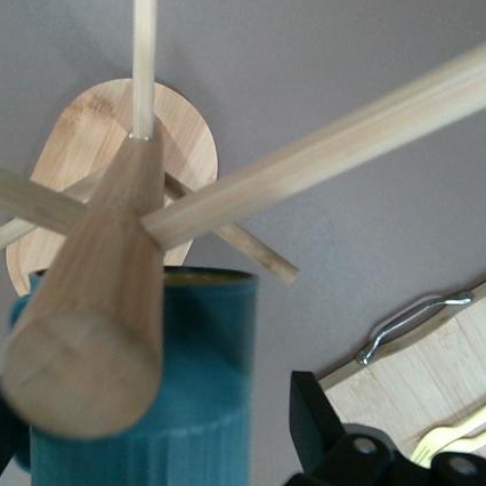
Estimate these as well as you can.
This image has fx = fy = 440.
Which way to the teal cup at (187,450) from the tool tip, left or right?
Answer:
My answer: right.
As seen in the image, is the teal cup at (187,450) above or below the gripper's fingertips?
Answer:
In the image, the teal cup at (187,450) is below the gripper's fingertips.
